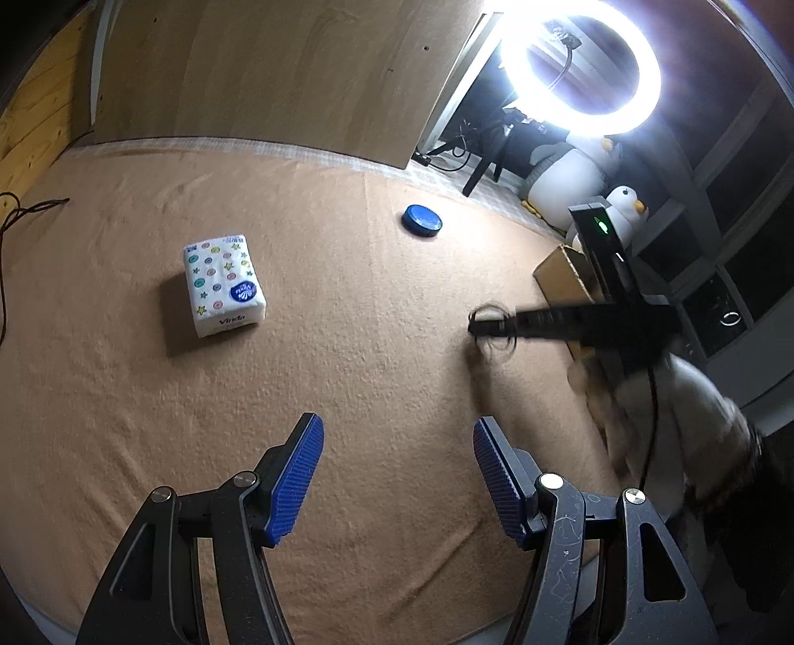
Which lies at the greater depth: the blue lid or the tissue pack? The blue lid
Kindly provide the distance between the tissue pack @ (223,285) and the blue lid @ (423,221). Report lengths in cm. Round it. 25 centimeters
Jaw opening for the blue lid? Report lengths in cm. Round it. 5 centimeters
